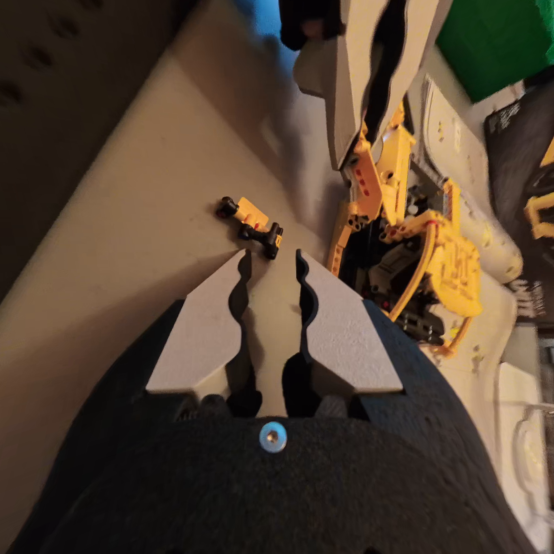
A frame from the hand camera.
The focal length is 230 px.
Q: Who's farther from the camera here, point [149, 196] or point [52, 164]?
A: Point [149, 196].
Q: Who's farther from the camera here, point [262, 374] or point [158, 267]?
A: Point [262, 374].
Q: How far is point [430, 287] located from point [149, 196] (mm)?
A: Approximately 174 mm.
Q: Compute the depth of point [172, 247] in camera coordinates. Measure in mm.
A: Approximately 131 mm.
